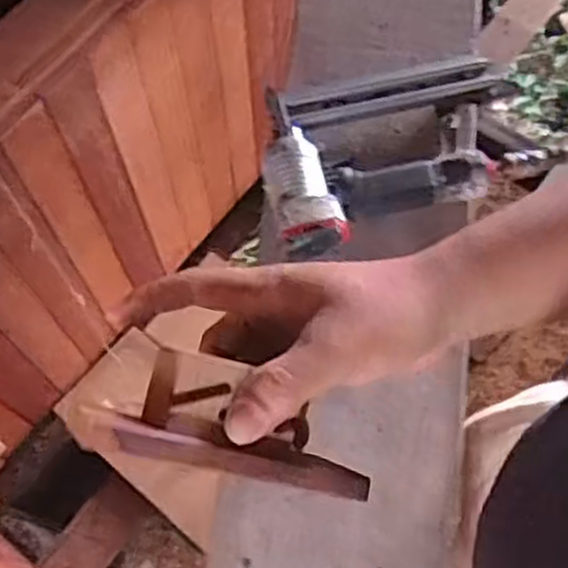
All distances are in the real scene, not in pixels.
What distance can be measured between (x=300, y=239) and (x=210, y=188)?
2.130 feet

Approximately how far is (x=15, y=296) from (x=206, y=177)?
37.3 cm

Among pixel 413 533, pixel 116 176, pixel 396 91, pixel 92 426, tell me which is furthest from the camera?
pixel 116 176

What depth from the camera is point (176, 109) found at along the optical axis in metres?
1.079

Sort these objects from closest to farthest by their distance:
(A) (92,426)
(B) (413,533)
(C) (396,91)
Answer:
(A) (92,426)
(B) (413,533)
(C) (396,91)

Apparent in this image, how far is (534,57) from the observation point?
8.343 feet

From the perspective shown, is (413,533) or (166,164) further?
(166,164)

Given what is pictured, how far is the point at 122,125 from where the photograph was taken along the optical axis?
39.71 inches

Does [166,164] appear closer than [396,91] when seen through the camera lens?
No

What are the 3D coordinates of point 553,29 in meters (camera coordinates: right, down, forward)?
(0.863, -0.820, 2.552)

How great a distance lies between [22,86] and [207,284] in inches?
21.65

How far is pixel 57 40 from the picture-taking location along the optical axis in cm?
83.7

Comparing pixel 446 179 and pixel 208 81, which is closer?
pixel 446 179

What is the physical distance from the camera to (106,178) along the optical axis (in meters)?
1.043

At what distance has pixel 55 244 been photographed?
1012 mm

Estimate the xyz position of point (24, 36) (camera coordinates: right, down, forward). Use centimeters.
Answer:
(-27.9, -26.6, 83.5)

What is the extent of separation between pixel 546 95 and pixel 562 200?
234.3 centimetres

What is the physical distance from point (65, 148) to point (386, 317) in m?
0.649

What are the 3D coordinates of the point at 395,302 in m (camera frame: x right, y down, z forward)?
(0.050, 0.007, 0.364)

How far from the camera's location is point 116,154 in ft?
3.375

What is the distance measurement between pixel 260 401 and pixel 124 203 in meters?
0.828

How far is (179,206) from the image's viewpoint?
4.109ft

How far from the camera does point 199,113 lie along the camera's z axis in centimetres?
112.5
